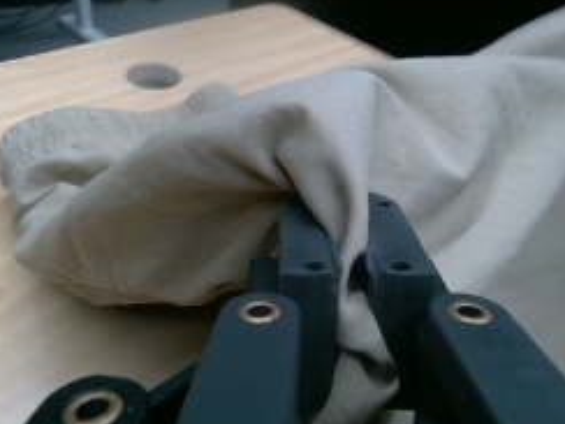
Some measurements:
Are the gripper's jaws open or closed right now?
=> They are nearly closed, with only a narrow gap between them.
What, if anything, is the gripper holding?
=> A fold of beige fabric
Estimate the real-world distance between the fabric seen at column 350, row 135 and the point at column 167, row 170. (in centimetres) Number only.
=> 4.8
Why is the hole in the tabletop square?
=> The hole in the tabletop is actually round, not square.
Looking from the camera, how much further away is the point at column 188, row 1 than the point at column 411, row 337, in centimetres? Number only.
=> 223.5
